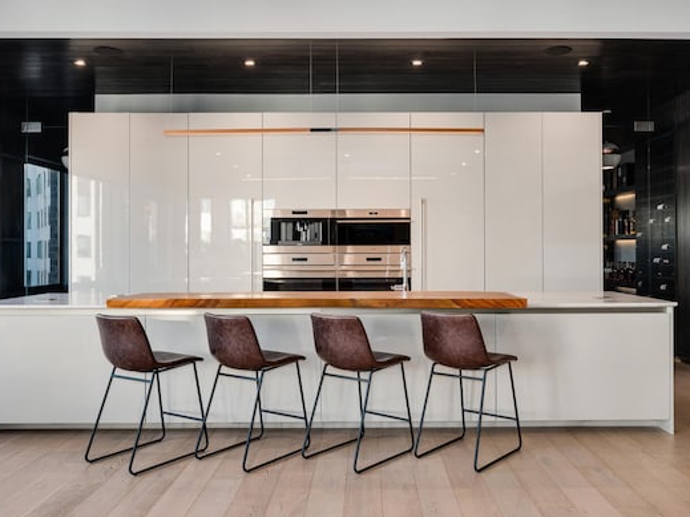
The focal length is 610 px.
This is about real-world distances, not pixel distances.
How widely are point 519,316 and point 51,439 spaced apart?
3.09 meters

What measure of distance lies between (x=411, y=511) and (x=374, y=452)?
0.80 meters

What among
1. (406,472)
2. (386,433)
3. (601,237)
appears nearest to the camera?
(406,472)

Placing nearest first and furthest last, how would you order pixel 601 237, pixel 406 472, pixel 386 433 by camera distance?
pixel 406 472 → pixel 386 433 → pixel 601 237

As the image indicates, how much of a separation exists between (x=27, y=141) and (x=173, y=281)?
2.15m

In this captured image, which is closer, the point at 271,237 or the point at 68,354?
the point at 68,354

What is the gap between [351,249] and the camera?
18.3 ft

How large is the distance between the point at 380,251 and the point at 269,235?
3.40 feet

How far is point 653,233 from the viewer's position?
20.3 ft

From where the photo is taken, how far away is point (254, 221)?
560 cm

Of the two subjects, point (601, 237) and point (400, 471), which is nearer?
point (400, 471)

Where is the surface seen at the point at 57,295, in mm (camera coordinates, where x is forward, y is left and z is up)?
(4522, 2099, -272)

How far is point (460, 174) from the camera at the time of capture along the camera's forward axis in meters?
5.53

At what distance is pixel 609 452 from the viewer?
352 centimetres

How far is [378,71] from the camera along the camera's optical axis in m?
5.33

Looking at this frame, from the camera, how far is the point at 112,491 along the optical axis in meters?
3.08

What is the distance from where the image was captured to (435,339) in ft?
11.2

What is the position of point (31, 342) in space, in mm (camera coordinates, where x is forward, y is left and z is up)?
(4004, 2026, -541)

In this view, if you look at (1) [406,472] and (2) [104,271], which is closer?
(1) [406,472]

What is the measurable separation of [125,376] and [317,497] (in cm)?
146

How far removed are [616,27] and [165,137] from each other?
3.86 meters

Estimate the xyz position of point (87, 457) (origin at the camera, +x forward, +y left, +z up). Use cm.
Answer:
(352, 147, -114)

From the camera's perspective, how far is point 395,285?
18.2 ft
